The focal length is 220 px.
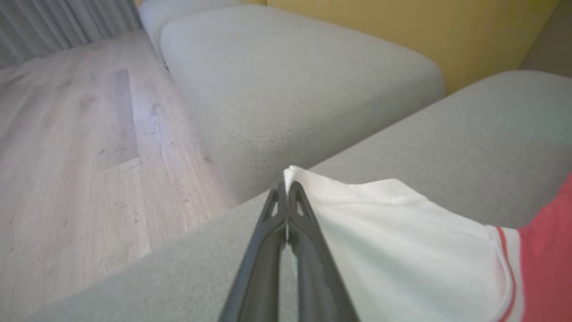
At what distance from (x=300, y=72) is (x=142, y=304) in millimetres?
445

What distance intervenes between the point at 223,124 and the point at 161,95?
3.498ft

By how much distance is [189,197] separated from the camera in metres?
0.71

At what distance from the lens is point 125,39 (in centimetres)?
221.0

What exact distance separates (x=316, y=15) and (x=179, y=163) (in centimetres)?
80.1

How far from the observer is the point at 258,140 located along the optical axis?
364mm

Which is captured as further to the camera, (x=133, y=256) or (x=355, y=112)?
(x=133, y=256)

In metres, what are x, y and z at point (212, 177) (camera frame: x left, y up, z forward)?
(0.255, -0.026, 0.763)

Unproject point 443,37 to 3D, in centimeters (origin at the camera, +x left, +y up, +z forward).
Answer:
(-38.7, 32.7, 51.8)

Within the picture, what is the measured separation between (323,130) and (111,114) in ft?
4.15

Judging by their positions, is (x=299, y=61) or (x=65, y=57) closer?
(x=299, y=61)

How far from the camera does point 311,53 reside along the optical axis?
512mm

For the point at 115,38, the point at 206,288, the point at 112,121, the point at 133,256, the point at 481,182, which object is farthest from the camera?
the point at 115,38

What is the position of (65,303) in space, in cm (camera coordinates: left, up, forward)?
(20.9, -12.7, 19.3)

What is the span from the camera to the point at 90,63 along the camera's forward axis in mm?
1784

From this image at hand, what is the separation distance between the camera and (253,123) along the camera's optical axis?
37.9cm

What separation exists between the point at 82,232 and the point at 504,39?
1.24 m

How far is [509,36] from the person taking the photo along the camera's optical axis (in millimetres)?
458

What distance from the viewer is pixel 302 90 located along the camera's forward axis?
0.41 m

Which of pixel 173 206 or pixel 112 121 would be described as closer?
pixel 173 206

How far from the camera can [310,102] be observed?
396mm

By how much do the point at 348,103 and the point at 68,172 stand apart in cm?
109.8

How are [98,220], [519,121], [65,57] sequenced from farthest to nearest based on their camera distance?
1. [65,57]
2. [98,220]
3. [519,121]
